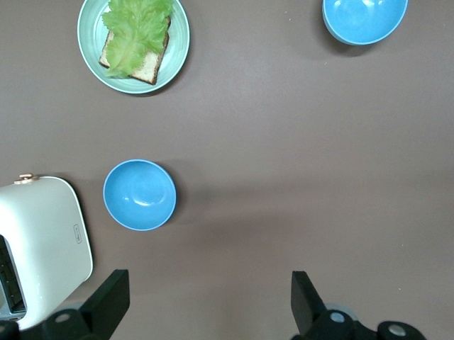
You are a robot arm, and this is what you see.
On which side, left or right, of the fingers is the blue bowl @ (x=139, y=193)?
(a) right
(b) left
(b)
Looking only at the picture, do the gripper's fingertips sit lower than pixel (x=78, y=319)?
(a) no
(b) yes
(a)
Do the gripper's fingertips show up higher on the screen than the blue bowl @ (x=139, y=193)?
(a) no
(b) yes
(a)
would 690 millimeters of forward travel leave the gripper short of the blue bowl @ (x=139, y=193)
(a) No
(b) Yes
(a)
